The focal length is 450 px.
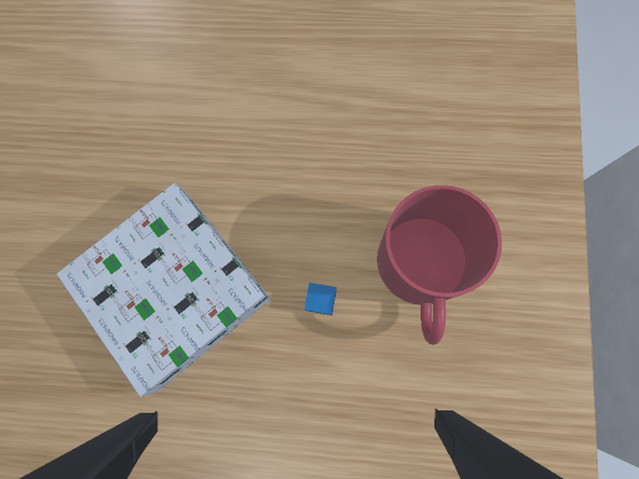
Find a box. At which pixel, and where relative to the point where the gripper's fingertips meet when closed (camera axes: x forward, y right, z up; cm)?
[162,290], offset (30.5, -13.9, -0.2)

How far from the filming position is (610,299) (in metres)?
0.998

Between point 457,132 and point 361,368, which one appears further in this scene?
point 457,132

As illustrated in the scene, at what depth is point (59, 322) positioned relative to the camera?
45.8 centimetres

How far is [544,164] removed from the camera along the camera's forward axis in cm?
46.4

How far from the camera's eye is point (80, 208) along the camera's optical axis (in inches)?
18.99

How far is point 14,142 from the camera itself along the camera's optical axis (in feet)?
1.650

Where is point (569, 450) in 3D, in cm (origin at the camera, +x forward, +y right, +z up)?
(40.8, 22.7, -19.2)

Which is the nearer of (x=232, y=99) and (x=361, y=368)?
(x=361, y=368)

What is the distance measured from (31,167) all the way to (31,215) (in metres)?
0.055

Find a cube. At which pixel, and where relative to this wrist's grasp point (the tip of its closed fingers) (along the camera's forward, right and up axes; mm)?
(320, 298), offset (311, 6, -11)

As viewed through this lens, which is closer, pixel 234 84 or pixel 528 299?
pixel 528 299

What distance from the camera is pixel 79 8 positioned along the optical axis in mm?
534

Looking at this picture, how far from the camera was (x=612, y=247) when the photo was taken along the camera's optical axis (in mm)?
1005

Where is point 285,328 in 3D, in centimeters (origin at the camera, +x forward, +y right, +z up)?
(44.5, -3.4, -8.8)

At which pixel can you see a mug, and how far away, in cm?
(438, 251), 44.8 cm

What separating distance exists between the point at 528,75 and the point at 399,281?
29.0 centimetres

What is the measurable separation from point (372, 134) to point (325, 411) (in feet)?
0.936

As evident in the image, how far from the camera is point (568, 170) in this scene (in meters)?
0.461

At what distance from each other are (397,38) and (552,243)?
277mm
